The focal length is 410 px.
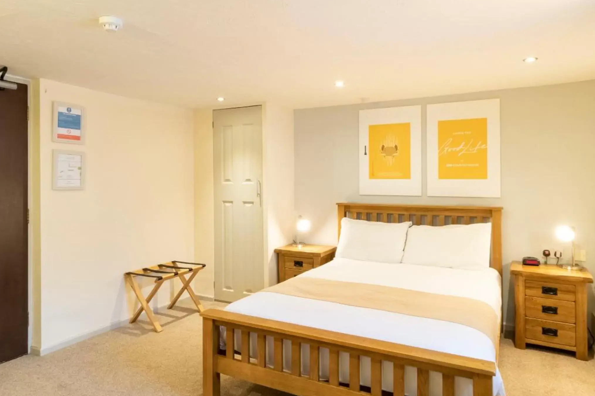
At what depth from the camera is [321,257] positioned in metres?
4.15

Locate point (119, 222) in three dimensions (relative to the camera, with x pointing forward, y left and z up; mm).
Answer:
(3815, 1677, -235)

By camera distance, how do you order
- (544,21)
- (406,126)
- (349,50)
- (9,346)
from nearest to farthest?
(544,21)
(349,50)
(9,346)
(406,126)

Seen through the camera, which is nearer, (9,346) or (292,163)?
(9,346)

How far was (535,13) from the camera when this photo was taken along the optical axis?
209 cm

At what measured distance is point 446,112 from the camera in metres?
3.94

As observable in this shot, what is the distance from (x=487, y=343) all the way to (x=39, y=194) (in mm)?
3233

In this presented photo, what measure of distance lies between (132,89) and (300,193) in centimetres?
207

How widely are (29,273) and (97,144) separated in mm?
1201

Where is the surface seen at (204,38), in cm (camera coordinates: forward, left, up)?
(236, 53, 90)

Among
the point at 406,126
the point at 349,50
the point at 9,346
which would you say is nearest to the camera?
the point at 349,50

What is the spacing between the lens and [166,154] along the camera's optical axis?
14.3 feet

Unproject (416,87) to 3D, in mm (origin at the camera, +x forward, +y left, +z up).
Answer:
(3628, -1024, 952)

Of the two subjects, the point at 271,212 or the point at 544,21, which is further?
the point at 271,212

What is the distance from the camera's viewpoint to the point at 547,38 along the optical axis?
2449 mm

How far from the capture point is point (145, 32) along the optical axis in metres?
2.25

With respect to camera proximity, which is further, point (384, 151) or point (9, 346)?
point (384, 151)

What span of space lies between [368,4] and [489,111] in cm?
230

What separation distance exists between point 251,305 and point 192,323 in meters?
1.63

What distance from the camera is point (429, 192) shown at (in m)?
4.06

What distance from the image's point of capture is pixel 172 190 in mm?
4431

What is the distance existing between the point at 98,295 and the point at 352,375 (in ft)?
8.47

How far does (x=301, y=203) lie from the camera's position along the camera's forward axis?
4733 mm
